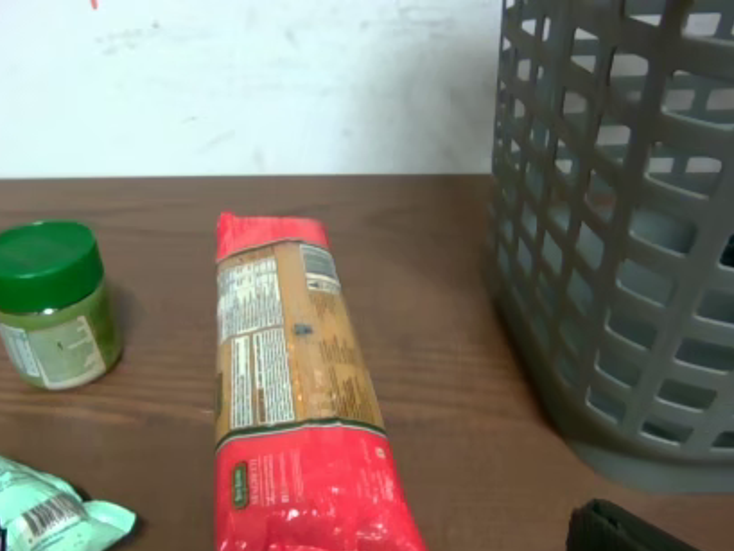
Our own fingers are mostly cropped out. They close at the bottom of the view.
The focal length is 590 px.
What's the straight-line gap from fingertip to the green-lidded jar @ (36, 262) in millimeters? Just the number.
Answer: 266
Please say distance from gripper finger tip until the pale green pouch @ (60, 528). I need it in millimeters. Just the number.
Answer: 178
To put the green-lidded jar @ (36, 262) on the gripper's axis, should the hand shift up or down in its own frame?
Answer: down
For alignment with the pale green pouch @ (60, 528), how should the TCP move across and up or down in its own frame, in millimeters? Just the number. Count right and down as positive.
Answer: (-91, 109)
